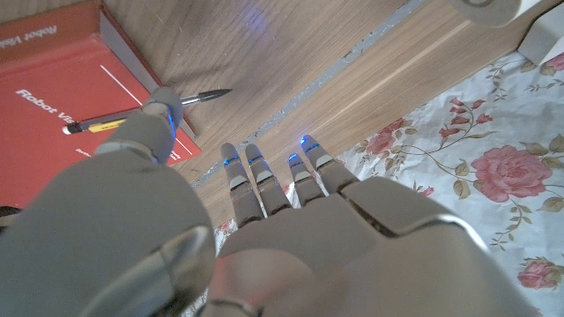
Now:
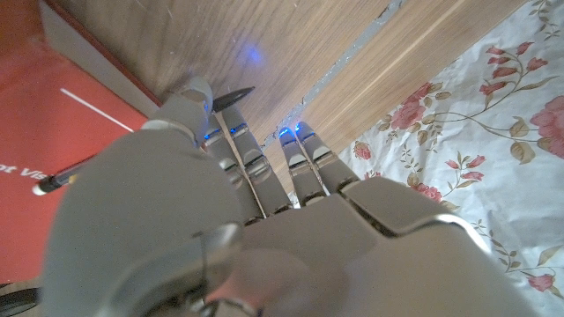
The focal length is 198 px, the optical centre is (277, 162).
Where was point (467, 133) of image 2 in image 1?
[423, 166]
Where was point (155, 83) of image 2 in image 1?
[163, 73]
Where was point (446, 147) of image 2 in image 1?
[405, 175]
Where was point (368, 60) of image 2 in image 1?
[339, 88]
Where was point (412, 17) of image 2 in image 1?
[375, 61]
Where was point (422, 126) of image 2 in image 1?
[390, 154]
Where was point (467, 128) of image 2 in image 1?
[424, 162]
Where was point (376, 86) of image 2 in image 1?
[350, 112]
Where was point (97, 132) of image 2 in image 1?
[115, 98]
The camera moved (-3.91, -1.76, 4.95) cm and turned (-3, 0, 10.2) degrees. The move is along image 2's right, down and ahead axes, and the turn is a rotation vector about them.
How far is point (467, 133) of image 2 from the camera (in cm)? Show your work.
Same point in image 1: (423, 166)
Lens distortion: small
With the camera's turn undone = (423, 166) rotated by (3, 0, -10.2) degrees = (421, 130)
Disparity in x = 421 - 467 = -46 px
Pixels from centre = 421 - 277 = 144 px
Depth = (focal length * move right - pixels from centre * move ahead) / disparity = (198 * (-3.91) - 144 * 4.95) / (-46) = (-774.18 - 712.8) / (-46) = -1486.98 / (-46) = 32.3 cm
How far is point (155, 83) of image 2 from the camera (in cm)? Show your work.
Same point in image 1: (163, 73)
Lens distortion: small, but non-square pixels can throw off triangulation
Depth ~ 14.7 cm
